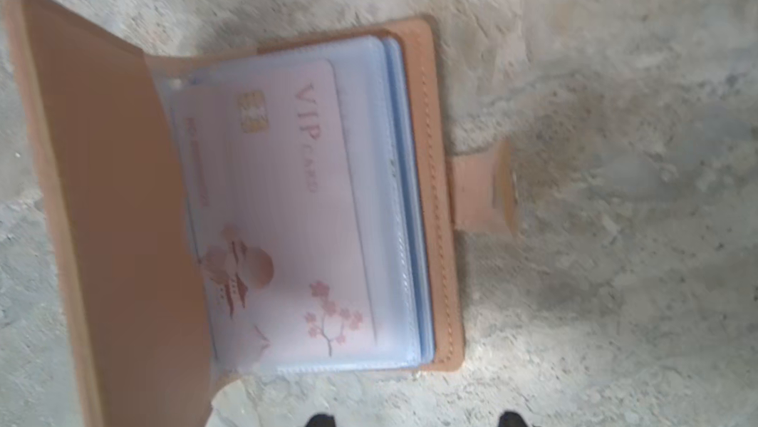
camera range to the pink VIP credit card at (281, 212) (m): 0.155
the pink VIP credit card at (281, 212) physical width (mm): 54
